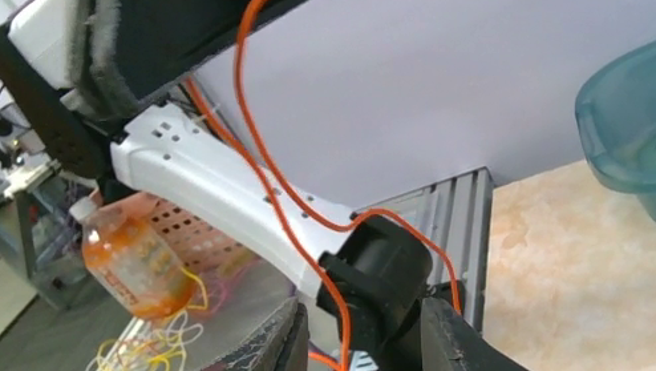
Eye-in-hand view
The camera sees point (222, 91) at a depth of 30.3 in.
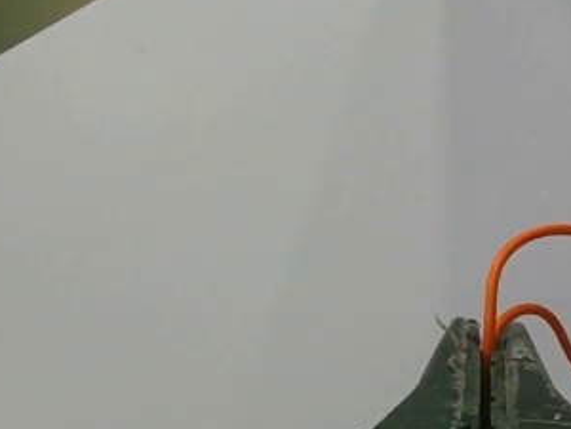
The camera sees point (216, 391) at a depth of 28.2 in.
